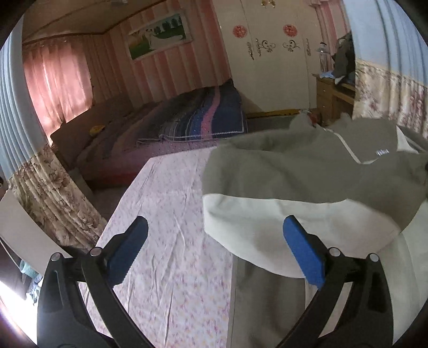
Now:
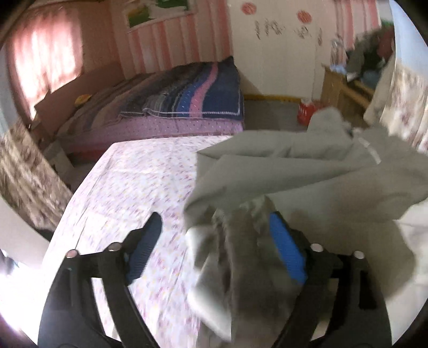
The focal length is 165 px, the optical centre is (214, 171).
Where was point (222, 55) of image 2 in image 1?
[222, 78]
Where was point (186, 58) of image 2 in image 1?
[189, 85]
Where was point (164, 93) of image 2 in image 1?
[176, 120]
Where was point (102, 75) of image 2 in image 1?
[112, 106]
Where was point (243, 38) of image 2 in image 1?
[238, 60]
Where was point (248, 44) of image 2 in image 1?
[244, 66]
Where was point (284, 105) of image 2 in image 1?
[284, 118]
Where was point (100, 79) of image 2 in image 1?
[111, 110]
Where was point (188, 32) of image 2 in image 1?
[188, 60]
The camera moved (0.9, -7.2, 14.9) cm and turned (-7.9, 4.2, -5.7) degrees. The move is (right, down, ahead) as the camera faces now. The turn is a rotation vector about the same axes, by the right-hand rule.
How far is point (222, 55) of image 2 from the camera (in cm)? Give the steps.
Match in image 1: (222, 78)
Lens distortion: too large to triangulate
Depth ~ 233.5 cm
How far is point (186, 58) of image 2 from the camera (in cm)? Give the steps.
Match in image 1: (189, 85)
Lens distortion: too large to triangulate
Depth ~ 242.1 cm
